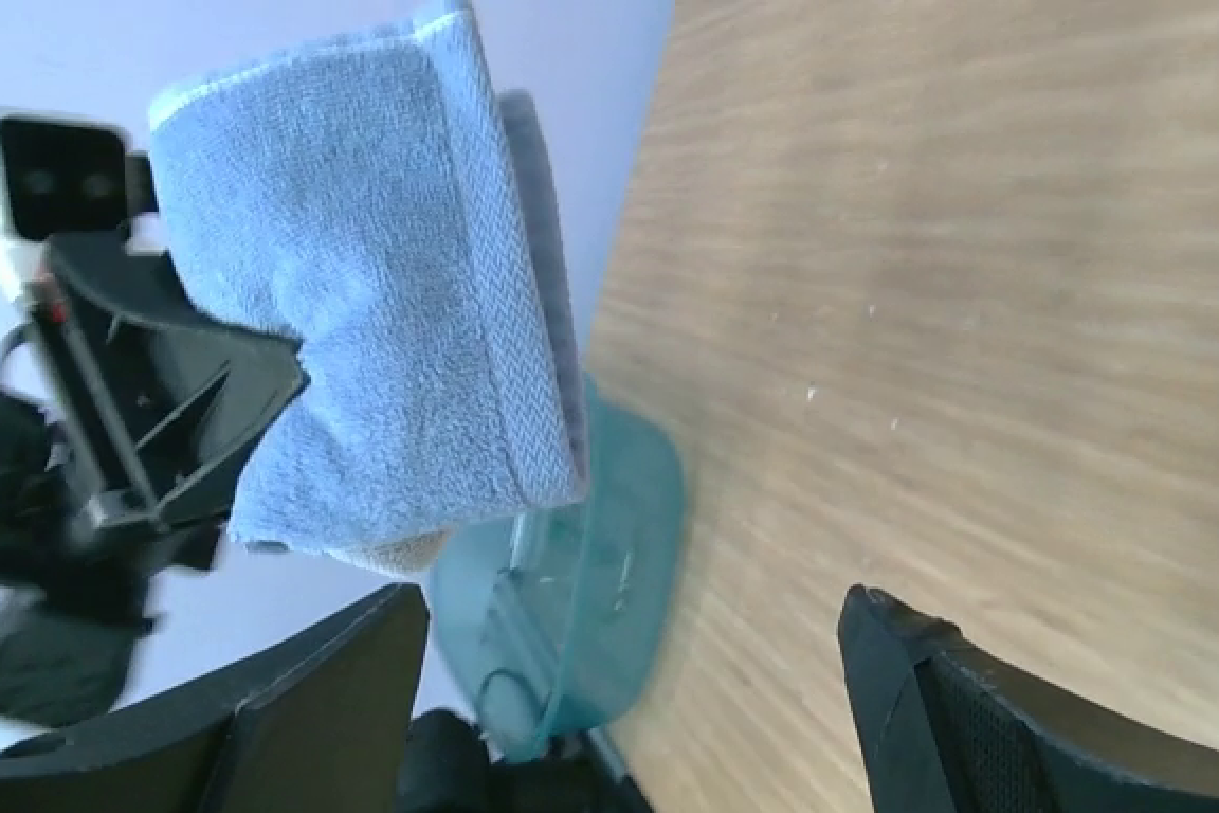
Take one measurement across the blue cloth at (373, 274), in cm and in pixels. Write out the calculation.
Physical span ≈ 12.0 cm
Endpoints: (323, 44), (429, 532)
Span in the image = √((429 − 323)² + (532 − 44)²) = 499 px
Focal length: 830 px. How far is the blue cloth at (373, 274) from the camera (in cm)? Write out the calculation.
Distance from the camera = focal length × physical span / span in the image = 830 × 12.0 / 499 = 20.0 cm
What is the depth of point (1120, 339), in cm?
27.2
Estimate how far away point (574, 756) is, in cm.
58.4
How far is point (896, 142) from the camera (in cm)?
38.5
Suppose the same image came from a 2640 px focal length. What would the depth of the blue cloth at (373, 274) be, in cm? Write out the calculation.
Distance from the camera = focal length × physical span / span in the image = 2640 × 12.0 / 499 = 63.5 cm
